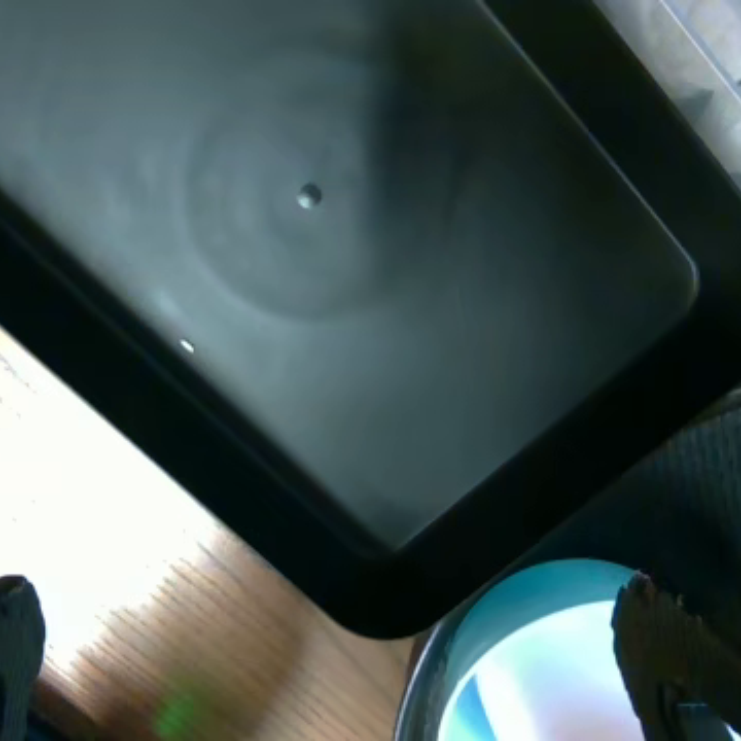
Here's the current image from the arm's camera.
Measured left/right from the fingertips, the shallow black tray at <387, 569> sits 23 millimetres right.
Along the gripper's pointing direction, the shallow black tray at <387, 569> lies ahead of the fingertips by 135 millimetres.
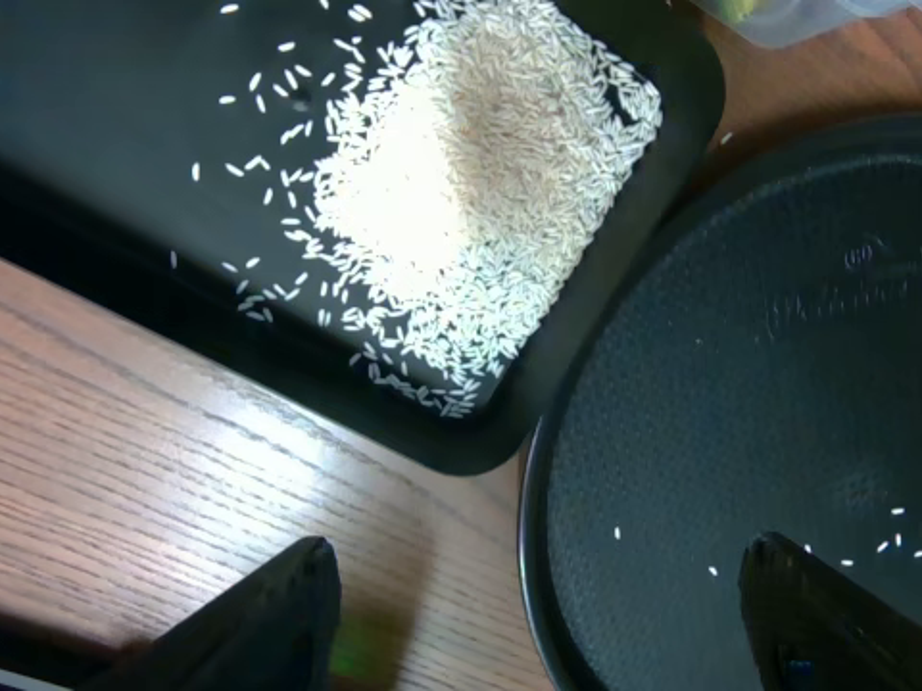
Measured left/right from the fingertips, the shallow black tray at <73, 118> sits 168 millimetres left.
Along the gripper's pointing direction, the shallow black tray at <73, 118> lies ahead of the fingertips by 165 millimetres.
